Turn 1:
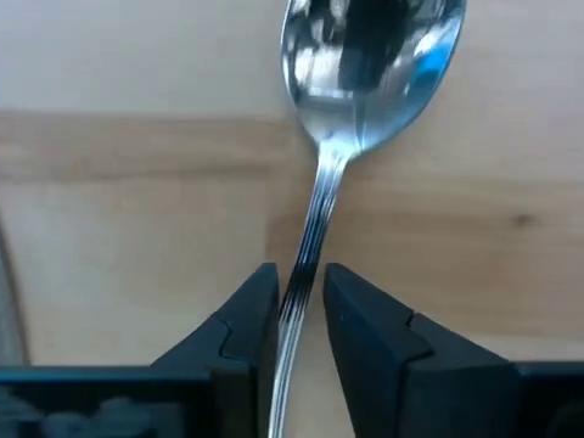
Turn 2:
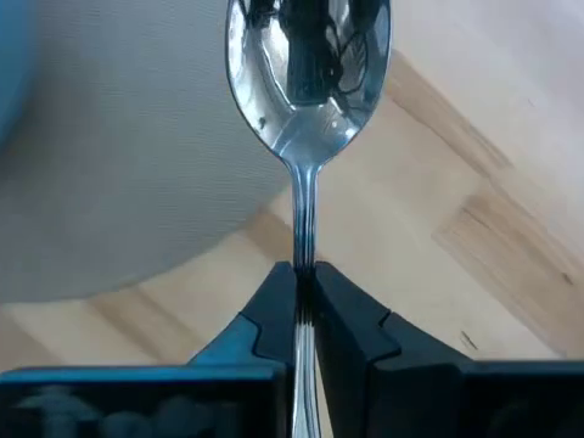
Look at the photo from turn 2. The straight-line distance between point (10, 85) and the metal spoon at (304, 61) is 12.5cm.
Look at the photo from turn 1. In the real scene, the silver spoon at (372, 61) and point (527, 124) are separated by 4.5cm, point to point.
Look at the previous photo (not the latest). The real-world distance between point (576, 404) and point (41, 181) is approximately 13.0cm.
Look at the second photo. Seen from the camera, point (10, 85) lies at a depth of 14.6cm.
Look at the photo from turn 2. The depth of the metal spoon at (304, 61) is 9.1cm.
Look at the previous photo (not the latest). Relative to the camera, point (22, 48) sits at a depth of 10.9cm.
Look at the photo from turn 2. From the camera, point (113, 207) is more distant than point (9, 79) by 5.4cm.
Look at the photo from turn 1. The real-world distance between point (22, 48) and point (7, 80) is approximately 1.1cm.
